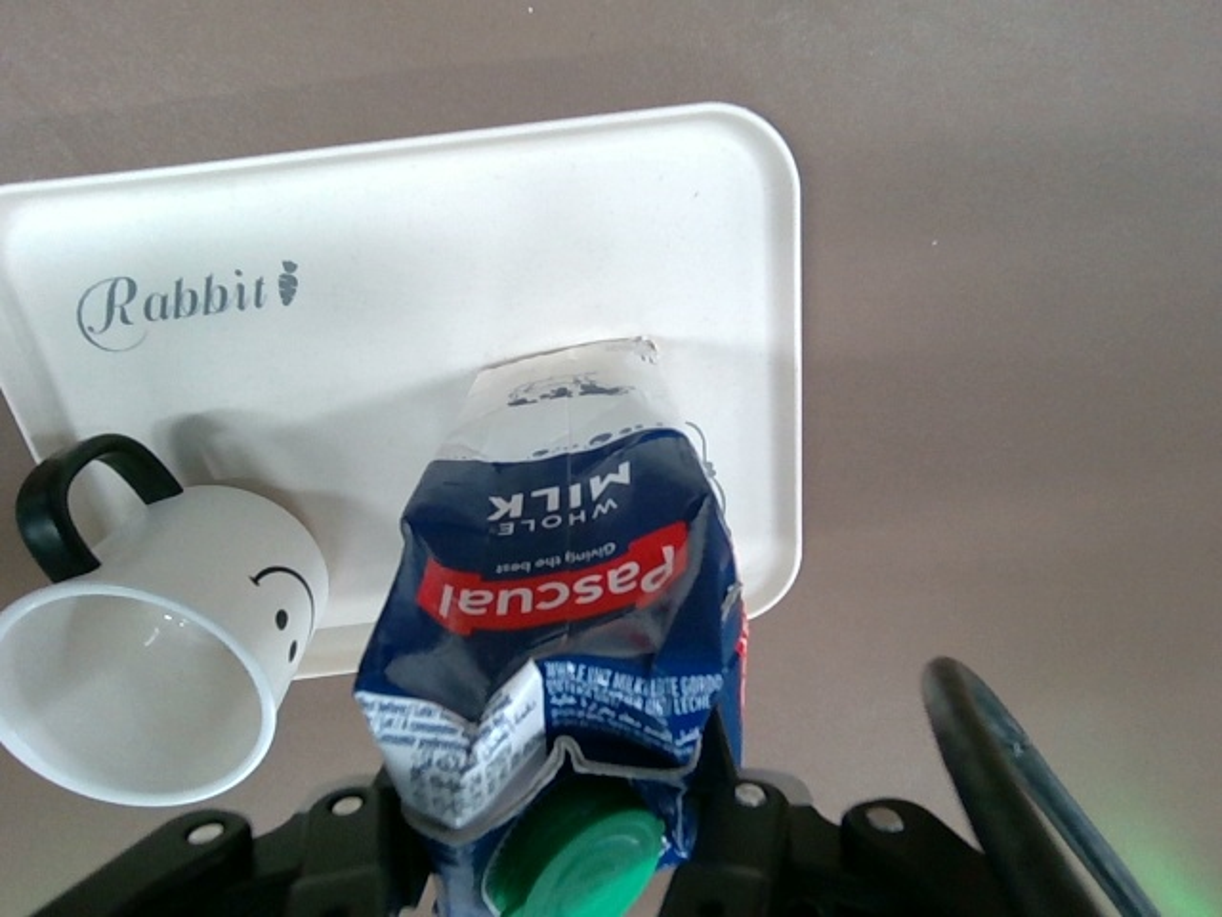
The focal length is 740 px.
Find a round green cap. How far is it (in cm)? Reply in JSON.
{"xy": [579, 858], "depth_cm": 11.6}
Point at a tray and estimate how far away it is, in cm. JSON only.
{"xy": [281, 319], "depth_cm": 28.4}
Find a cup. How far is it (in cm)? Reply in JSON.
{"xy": [146, 667], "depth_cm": 29.7}
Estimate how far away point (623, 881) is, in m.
0.121
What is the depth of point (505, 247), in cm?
27.9
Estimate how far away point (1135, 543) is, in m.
0.358
